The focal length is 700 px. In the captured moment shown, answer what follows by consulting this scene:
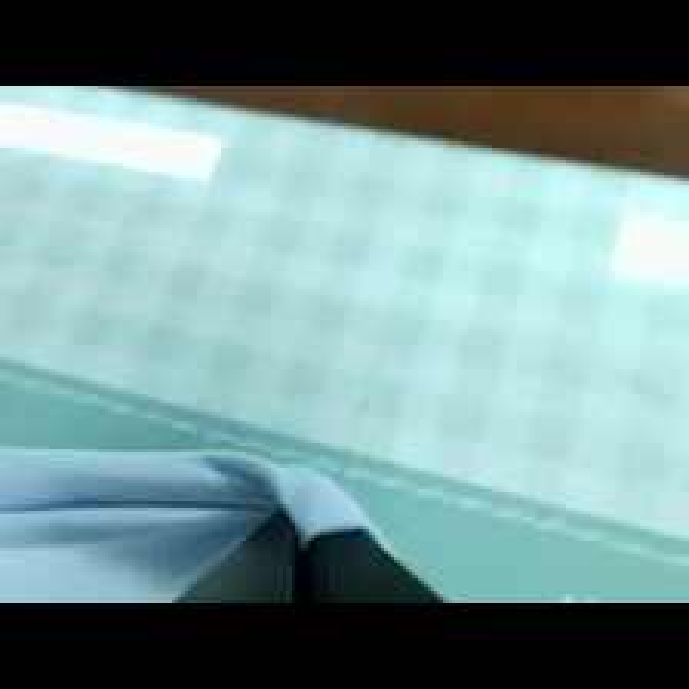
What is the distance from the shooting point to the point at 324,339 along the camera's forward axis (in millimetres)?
711

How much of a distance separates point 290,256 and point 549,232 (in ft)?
0.883

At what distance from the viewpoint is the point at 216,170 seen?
0.807m

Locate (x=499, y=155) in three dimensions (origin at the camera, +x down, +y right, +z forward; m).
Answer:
(-0.251, 0.221, 0.777)

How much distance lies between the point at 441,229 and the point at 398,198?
6.1 centimetres

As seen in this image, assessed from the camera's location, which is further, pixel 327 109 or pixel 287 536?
pixel 327 109

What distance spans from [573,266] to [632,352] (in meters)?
0.106

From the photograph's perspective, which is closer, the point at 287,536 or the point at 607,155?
the point at 287,536

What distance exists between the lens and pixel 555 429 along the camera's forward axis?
25.41 inches

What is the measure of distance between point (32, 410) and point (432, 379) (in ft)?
1.332

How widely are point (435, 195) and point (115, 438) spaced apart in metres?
0.424

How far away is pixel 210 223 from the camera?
0.780 meters

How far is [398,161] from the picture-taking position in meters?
0.785

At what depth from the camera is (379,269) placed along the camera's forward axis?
0.733 metres

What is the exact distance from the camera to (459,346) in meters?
0.689

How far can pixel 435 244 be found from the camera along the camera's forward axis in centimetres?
73.8

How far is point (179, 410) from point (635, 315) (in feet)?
1.482

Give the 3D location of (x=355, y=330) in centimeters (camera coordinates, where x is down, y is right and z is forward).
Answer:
(-5.3, 5.6, 71.1)

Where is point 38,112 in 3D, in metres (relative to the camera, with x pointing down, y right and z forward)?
(-0.333, -0.320, 0.868)

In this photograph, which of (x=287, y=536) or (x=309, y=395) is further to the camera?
(x=309, y=395)

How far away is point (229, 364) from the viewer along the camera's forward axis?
71.4cm
